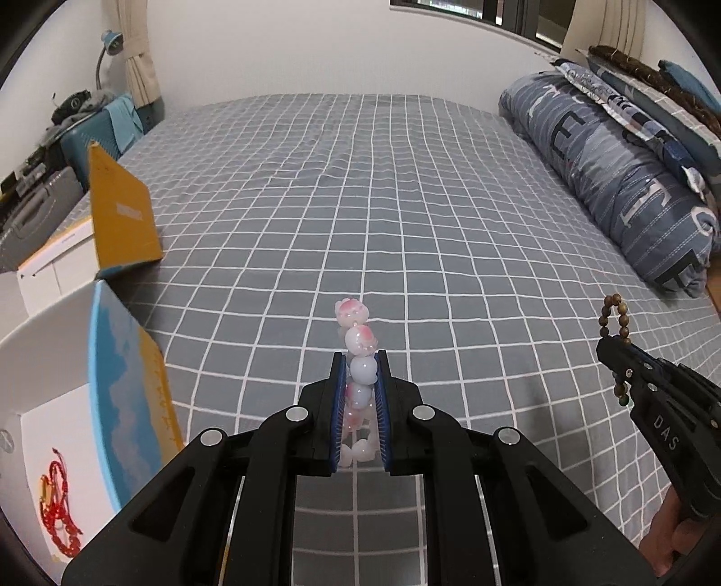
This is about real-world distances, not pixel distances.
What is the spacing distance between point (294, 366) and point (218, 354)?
0.266ft

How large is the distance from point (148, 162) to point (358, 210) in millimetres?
710

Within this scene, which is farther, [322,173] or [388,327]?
[322,173]

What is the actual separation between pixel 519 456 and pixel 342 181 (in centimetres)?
51.4

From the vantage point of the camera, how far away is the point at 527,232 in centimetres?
42.2

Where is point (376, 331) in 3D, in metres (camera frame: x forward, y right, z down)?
(0.273, 0.018, 0.035)

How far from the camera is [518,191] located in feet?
1.74

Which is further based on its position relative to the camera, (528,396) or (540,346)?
(540,346)

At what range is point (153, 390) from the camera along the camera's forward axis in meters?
0.18

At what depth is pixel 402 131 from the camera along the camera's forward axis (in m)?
0.67

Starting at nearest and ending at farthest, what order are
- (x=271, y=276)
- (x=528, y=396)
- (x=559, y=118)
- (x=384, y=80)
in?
(x=528, y=396) < (x=271, y=276) < (x=559, y=118) < (x=384, y=80)

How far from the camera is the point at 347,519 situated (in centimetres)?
16.0

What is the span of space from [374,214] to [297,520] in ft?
1.33

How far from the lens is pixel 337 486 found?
178 millimetres

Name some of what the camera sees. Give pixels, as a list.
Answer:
- red cord bracelet (57,510)

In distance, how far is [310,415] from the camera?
73 millimetres

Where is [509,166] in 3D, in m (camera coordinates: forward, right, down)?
(0.615, 0.412, -0.355)

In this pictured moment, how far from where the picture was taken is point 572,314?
296mm
